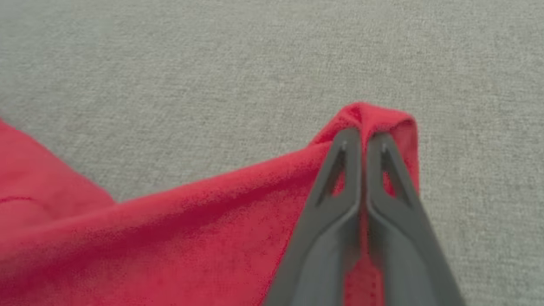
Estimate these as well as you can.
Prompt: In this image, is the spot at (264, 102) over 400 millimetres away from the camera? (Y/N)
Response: N.

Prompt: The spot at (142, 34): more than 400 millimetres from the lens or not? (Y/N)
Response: N.

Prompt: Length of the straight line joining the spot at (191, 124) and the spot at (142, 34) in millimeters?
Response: About 105 millimetres.

